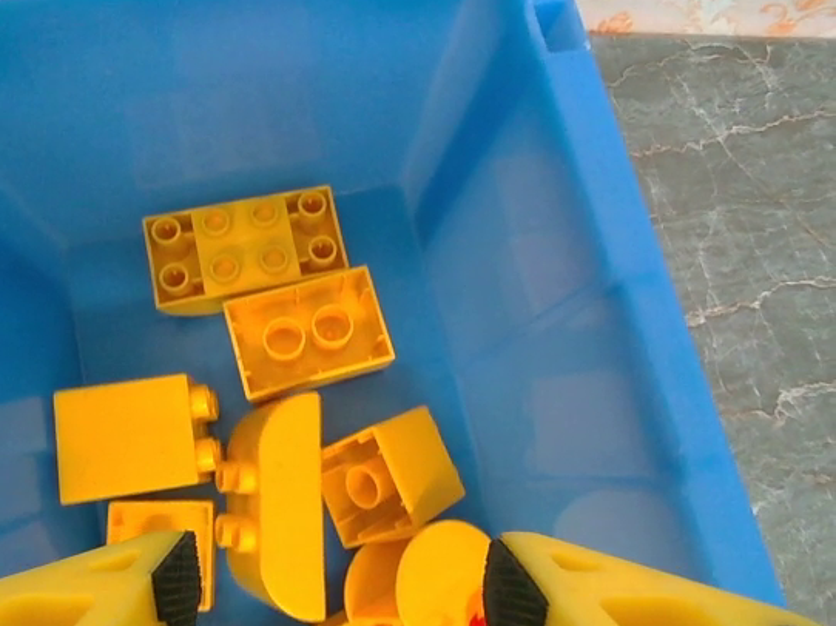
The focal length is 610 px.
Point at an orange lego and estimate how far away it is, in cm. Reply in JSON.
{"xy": [313, 333], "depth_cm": 18.7}
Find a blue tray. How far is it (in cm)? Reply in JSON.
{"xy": [39, 107], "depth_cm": 14.1}
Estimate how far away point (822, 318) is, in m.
0.230
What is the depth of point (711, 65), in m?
0.252
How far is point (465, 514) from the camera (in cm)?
20.2
